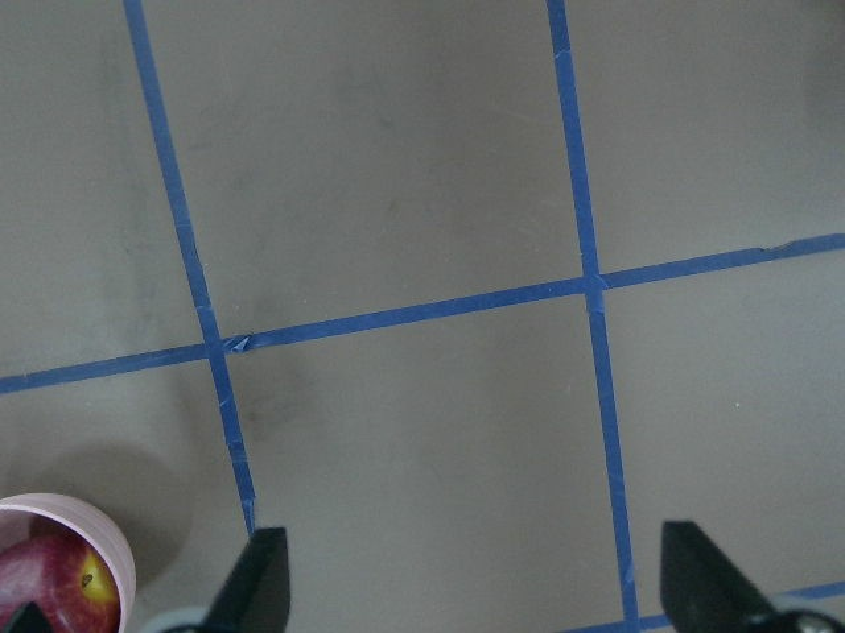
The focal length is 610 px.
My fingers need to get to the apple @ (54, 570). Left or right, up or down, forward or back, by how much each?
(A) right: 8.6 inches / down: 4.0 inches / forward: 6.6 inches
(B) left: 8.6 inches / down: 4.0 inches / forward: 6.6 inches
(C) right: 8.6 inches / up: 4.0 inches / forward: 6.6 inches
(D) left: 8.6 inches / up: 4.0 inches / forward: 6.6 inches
(B)
